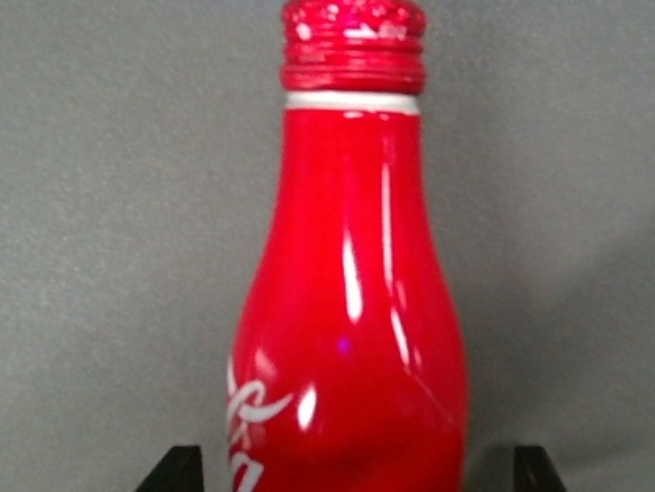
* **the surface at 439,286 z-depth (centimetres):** 11.8
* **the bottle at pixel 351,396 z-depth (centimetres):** 10.6
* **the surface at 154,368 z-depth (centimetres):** 16.4
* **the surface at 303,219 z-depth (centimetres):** 11.1
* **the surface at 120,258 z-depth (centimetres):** 16.0
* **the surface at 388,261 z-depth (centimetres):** 11.0
